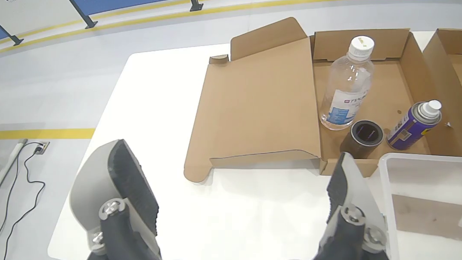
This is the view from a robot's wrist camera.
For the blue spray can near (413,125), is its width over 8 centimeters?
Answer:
No.
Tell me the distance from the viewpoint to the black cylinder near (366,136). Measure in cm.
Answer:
The black cylinder near (366,136) sits about 34.3 centimeters away.
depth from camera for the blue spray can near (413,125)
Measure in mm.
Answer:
Depth: 314 millimeters.
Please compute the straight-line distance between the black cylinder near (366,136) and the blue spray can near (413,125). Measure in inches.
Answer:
roughly 2.7 inches
